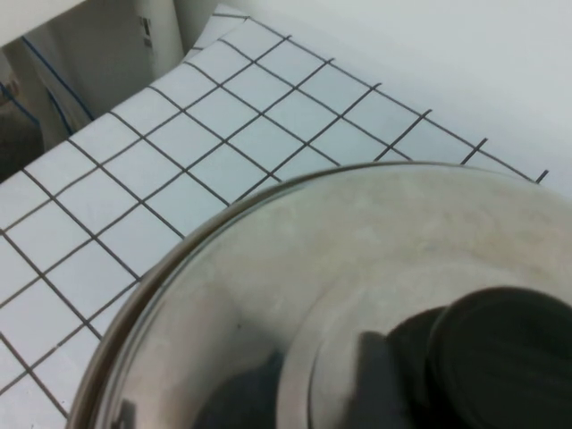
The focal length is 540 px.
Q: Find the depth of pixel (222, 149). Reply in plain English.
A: Looking through the camera, pixel (222, 149) is about 40.6 cm away.
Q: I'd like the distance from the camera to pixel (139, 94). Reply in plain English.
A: In camera coordinates, pixel (139, 94) has a depth of 44.2 cm.
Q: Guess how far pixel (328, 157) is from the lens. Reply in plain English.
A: The depth at pixel (328, 157) is 40.0 cm.
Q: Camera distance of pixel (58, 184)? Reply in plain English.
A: Pixel (58, 184) has a depth from the camera of 38.9 cm.
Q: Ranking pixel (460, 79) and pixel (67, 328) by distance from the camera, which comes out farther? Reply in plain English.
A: Depth comparison of pixel (460, 79) and pixel (67, 328): the farther is pixel (460, 79).
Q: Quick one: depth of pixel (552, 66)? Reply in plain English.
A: Seen from the camera, pixel (552, 66) lies at a depth of 36.5 cm.
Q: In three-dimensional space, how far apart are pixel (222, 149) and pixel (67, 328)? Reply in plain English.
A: In the real scene, pixel (222, 149) and pixel (67, 328) are separated by 16.5 cm, point to point.
